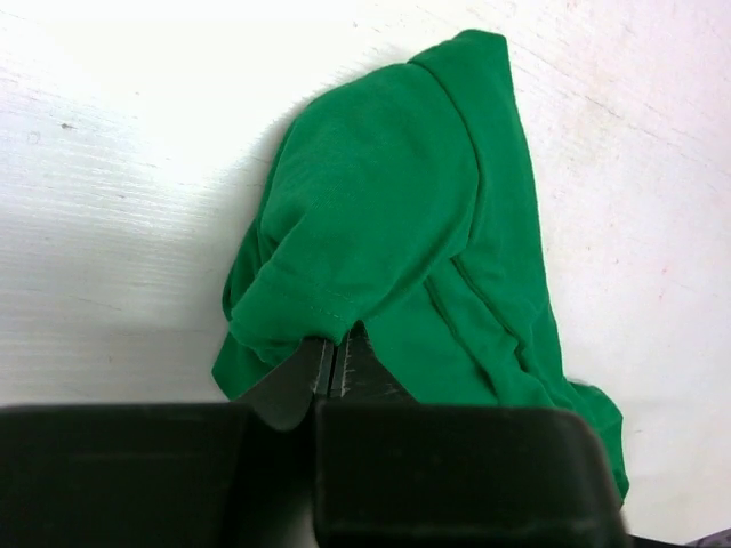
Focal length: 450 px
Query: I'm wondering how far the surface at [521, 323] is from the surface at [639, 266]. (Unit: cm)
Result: 16 cm.
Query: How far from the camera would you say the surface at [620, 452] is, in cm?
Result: 37 cm.
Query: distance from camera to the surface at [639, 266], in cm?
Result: 33 cm.
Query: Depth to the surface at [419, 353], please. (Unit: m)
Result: 0.22 m.
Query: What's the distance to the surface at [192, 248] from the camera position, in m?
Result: 0.18 m.
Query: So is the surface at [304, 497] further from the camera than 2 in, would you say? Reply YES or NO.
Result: YES.
